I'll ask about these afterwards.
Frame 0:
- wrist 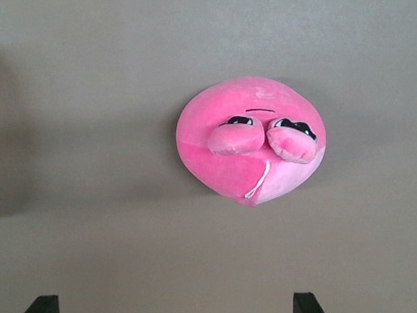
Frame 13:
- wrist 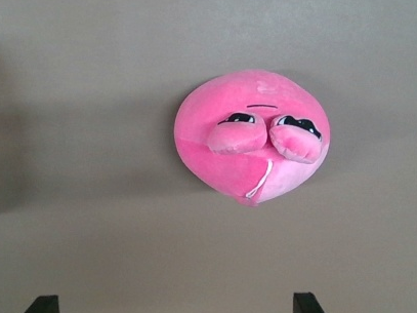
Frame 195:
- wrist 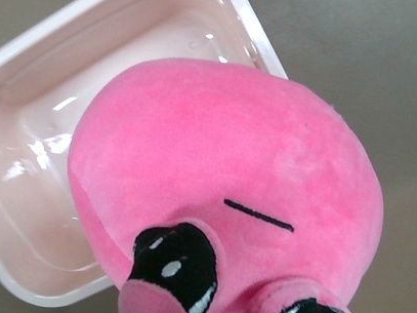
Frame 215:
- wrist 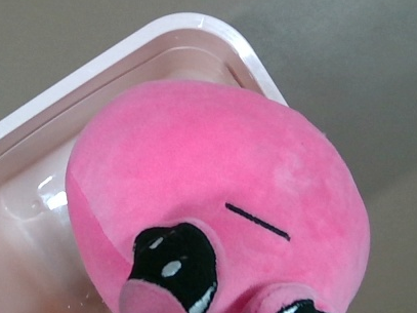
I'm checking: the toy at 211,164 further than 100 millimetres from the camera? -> yes
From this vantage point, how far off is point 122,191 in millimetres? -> about 180 millimetres
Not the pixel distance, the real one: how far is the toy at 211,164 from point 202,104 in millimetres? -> about 34 millimetres
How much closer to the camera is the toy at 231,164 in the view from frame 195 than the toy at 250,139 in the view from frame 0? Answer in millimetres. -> 218 millimetres
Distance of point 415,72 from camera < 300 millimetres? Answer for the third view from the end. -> no
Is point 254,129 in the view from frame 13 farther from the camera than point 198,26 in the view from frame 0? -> no
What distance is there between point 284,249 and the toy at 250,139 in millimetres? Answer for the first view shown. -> about 290 millimetres
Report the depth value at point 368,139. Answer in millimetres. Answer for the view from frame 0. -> about 579 millimetres
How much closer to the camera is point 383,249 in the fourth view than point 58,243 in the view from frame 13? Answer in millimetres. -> 137 millimetres
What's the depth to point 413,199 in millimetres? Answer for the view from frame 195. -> about 479 millimetres
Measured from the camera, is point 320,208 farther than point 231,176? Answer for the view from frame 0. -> yes
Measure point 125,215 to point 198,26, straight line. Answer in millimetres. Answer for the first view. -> about 298 millimetres
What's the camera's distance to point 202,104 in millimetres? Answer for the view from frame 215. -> about 198 millimetres
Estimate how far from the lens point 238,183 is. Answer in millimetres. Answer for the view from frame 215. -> about 179 millimetres
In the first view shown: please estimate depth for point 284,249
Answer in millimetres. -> about 618 millimetres
